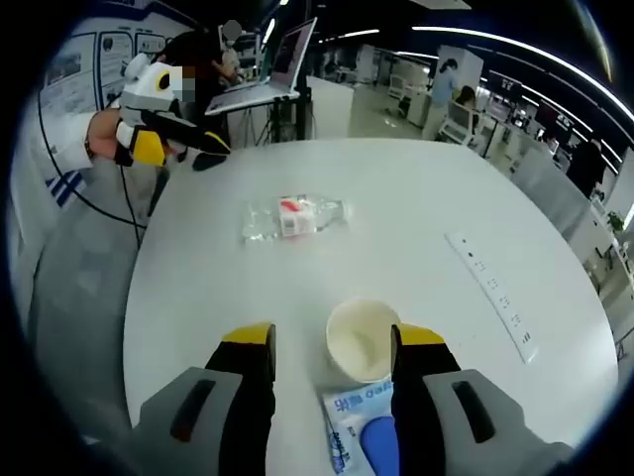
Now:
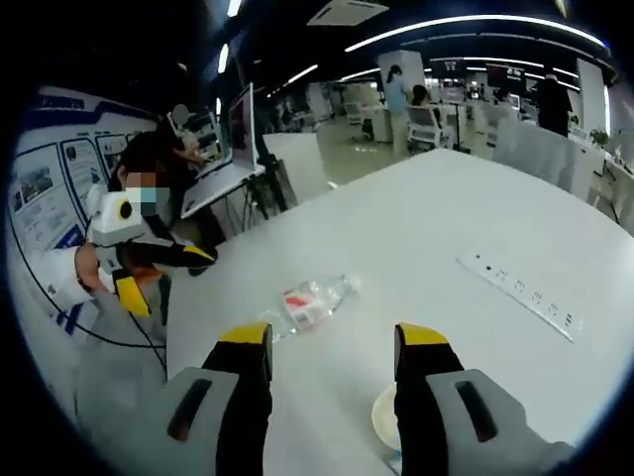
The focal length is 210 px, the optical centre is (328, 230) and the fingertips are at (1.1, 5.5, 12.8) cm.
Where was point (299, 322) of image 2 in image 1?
[285, 227]
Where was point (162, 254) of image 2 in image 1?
[182, 133]
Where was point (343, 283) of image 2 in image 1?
[336, 207]
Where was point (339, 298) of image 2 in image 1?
[326, 221]
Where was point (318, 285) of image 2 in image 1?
[313, 201]
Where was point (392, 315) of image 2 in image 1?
[372, 257]
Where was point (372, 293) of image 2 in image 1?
[360, 229]
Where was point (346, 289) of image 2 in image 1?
[335, 215]
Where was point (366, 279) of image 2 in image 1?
[358, 214]
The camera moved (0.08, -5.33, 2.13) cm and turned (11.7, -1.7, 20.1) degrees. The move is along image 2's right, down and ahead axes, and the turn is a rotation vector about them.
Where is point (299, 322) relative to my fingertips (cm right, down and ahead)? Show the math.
Same point in image 1: (285, 227)
Lens distortion: too large to triangulate
Depth by eye: about 27.3 cm
Right of the camera: about -4.0 cm
Down from the camera: about 12.9 cm
From the fingertips = (right, down, depth) - fingertips = (-4.0, 12.9, 27.3) - (1.1, 5.5, 12.8) = (-5.1, 7.4, 14.5) cm
Between the fingers? no
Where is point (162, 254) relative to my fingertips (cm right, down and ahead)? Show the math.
Same point in image 1: (182, 133)
Lens distortion: too large to triangulate
Depth by eye: about 21.8 cm
Right of the camera: about -22.5 cm
Down from the camera: about 3.2 cm
From the fingertips = (right, down, depth) - fingertips = (-22.5, 3.2, 21.8) - (1.1, 5.5, 12.8) = (-23.6, -2.3, 9.0) cm
Between the fingers? no
